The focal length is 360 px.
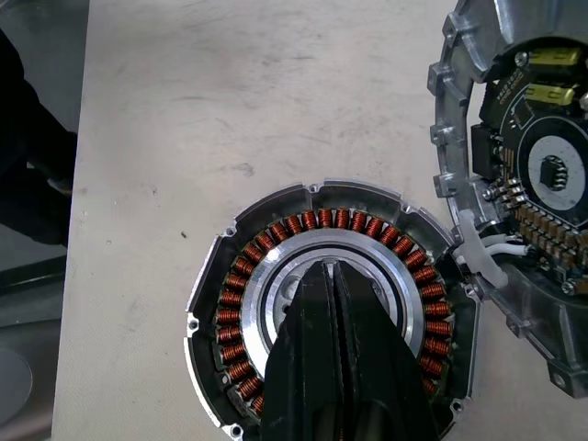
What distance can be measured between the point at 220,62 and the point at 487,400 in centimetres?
20.3

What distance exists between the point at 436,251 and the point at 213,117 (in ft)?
0.43

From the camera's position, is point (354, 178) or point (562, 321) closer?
point (562, 321)

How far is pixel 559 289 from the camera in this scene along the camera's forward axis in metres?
0.08

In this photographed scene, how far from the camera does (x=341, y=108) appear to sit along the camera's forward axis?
0.599ft

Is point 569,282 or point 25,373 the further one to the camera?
point 25,373

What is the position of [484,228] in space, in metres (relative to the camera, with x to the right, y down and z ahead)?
(0.055, 0.003, 0.102)

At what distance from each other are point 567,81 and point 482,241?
4.7 cm

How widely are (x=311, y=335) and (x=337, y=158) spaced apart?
113 mm

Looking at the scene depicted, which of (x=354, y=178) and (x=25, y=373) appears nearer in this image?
(x=354, y=178)

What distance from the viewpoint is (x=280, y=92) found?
7.57 inches

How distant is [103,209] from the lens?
16.5cm

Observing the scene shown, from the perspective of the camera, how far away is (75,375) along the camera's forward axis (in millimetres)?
131

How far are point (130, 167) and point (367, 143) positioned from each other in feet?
0.38

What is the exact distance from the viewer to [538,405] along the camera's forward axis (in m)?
0.12

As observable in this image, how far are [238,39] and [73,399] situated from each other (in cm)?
19.9

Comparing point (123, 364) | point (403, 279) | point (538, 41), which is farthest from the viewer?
point (123, 364)

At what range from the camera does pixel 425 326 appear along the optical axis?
9.8 cm

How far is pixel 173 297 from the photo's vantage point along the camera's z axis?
0.468 feet

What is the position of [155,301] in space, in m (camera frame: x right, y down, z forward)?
(-0.053, 0.033, 0.142)

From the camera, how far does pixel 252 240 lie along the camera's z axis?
0.12 m

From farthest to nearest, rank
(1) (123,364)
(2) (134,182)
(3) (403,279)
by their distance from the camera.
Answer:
(2) (134,182), (1) (123,364), (3) (403,279)

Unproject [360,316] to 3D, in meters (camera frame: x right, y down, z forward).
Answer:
(0.014, 0.020, 0.073)
